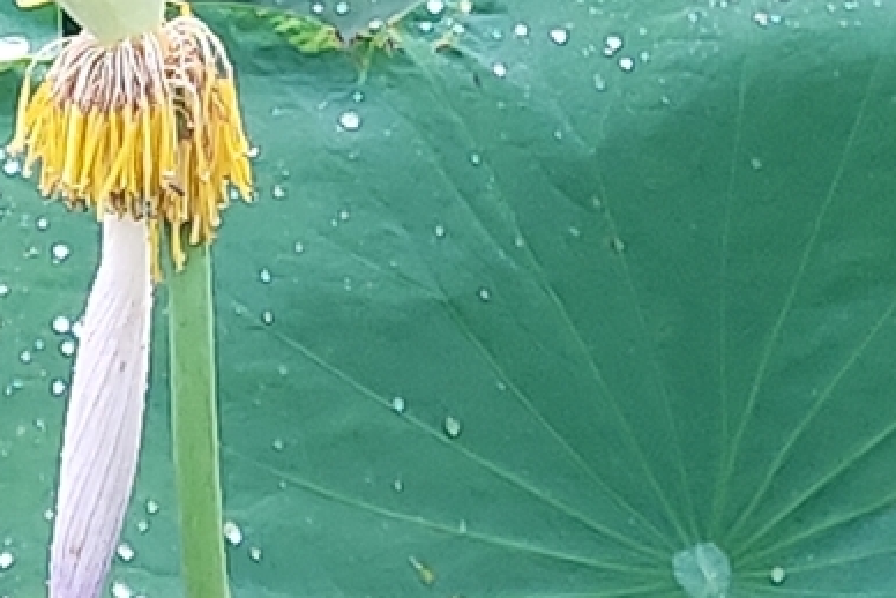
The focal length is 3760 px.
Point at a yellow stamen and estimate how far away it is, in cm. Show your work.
Position in the image: (139, 128)
Endpoints: (21, 93), (248, 162)
Size in the image = √((248 − 21)² + (162 − 93)²) = 237 px
Actual size ≈ 4.4 cm
Distance from the camera = focal length × actual size ÷ size in the image = 3760 × 4.4 ÷ 237 = 69.8 cm
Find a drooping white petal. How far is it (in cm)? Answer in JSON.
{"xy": [102, 423], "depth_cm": 71.3}
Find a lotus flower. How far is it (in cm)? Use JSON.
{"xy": [112, 137], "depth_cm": 70.2}
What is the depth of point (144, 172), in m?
0.70
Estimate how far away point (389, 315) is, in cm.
105.4
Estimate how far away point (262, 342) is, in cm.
104.0
